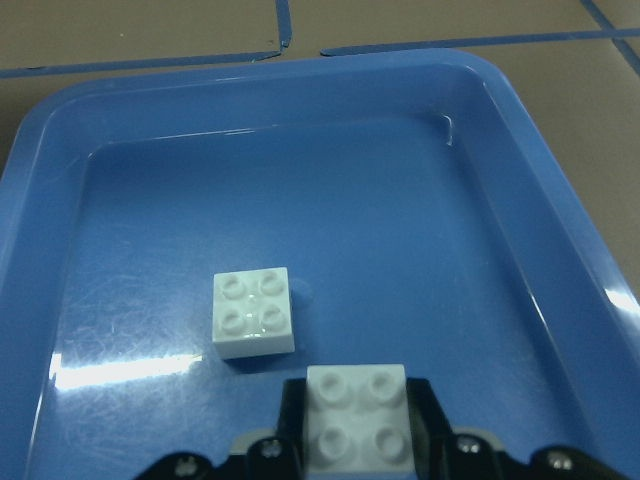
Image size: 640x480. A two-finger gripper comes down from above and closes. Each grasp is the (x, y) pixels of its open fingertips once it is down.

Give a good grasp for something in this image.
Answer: [[193, 326], [317, 313]]

